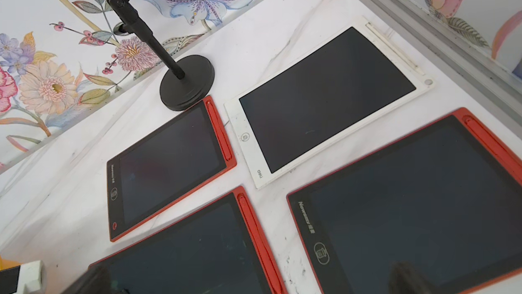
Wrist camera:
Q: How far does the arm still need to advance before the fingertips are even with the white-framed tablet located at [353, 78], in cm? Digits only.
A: 31.6
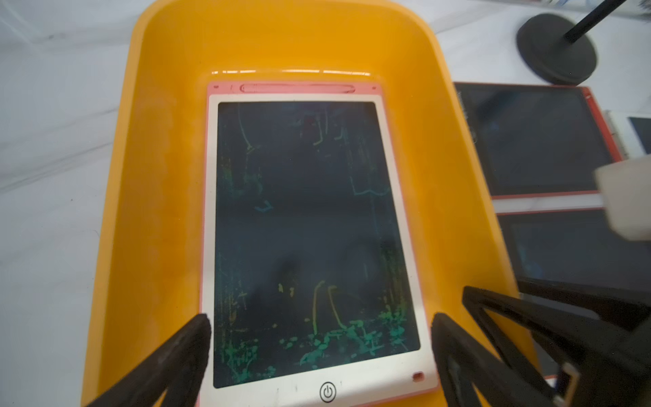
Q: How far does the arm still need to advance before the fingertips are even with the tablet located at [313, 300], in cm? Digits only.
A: 7.1
